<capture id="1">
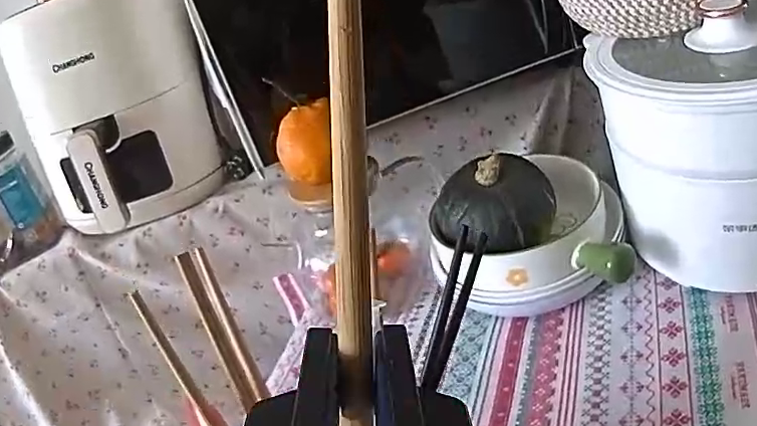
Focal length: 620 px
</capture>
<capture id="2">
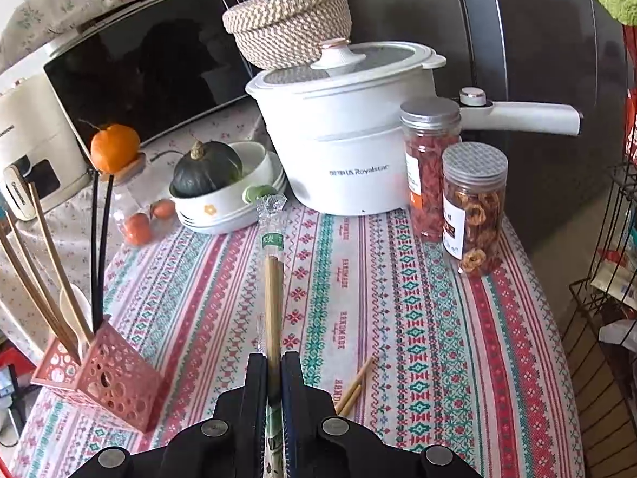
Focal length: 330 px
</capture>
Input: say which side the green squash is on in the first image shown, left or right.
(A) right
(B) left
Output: (A)
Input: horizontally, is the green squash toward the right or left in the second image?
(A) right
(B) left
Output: (B)
